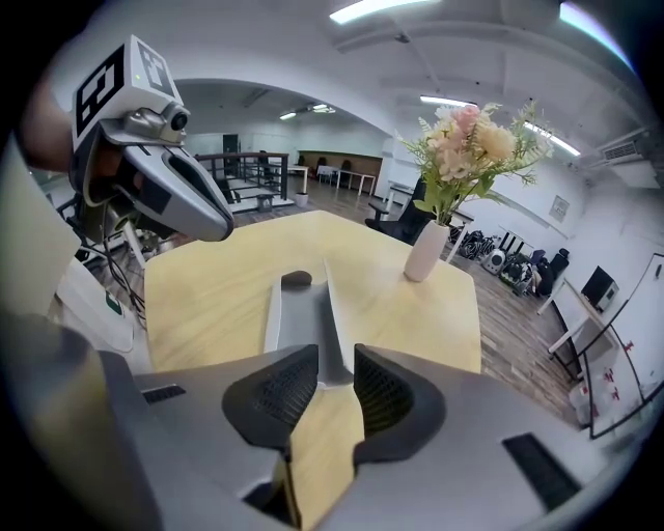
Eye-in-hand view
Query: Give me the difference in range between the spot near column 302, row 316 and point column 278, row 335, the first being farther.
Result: 0.03m.
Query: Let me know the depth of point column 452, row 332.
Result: 0.22m.
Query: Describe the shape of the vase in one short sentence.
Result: The vase is a rounded, elongated form that narrows toward its ends.
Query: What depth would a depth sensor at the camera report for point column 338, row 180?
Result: 5.37m.
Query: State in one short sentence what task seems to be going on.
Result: Someone seems to be using a pair of hand-held grippers to handle a grey, tray-like object on the tabletop.
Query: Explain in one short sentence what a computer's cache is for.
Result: A cache keeps frequently used data close at hand so the computer can get to it faster.
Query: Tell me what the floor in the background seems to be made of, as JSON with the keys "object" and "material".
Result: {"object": "floor", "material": "wood or wood-look planks"}
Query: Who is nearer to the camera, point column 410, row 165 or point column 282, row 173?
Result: Point column 282, row 173.
